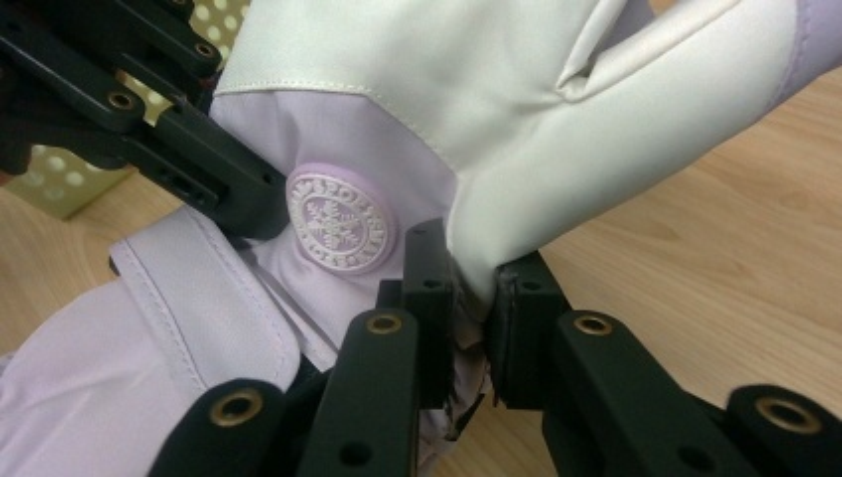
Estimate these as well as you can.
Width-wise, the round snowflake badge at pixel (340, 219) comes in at 1in.
